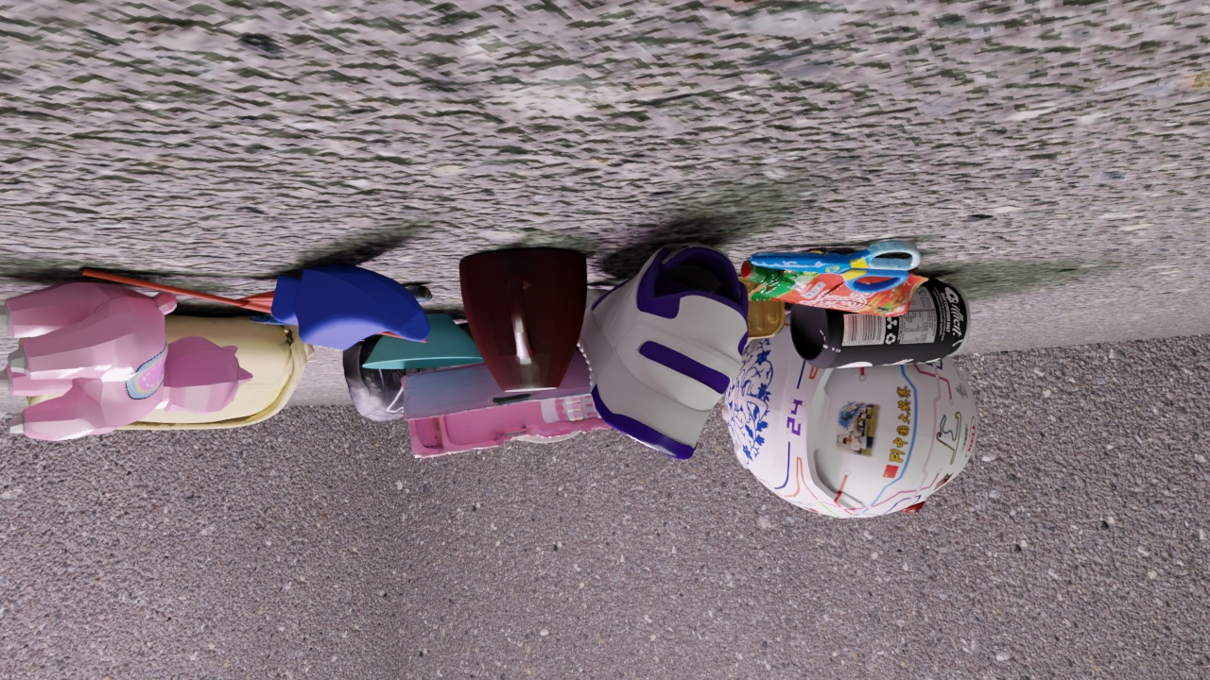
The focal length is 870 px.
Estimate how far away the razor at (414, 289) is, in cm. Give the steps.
Edges: (249, 319), (431, 290)
True size across the view ≈ 14.3 cm
Size in pixels = √((431 - 249)² + (319 - 290)²) = 184 px
Depth = focal length · true size / size in pixels = 870 · 14.3 / 184 = 67.6 cm
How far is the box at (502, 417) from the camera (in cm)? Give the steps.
Edges: (403, 417), (591, 388)
True size across the view ≈ 19.5 cm
Size in pixels = √((591 - 403)² + (417 - 388)²) = 190 px
Depth = focal length · true size / size in pixels = 870 · 19.5 / 190 = 89.3 cm
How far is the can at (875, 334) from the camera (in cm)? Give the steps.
Edges: (794, 346), (969, 312)
True size across the view ≈ 16.3 cm
Size in pixels = √((969 - 794)² + (346 - 312)²) = 178 px
Depth = focal length · true size / size in pixels = 870 · 16.3 / 178 = 79.7 cm
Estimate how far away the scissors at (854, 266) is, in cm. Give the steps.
Edges: (750, 264), (916, 247)
True size across the view ≈ 11.9 cm
Size in pixels = √((916 - 750)² + (264 - 247)²) = 167 px
Depth = focal length · true size / size in pixels = 870 · 11.9 / 167 = 62.0 cm
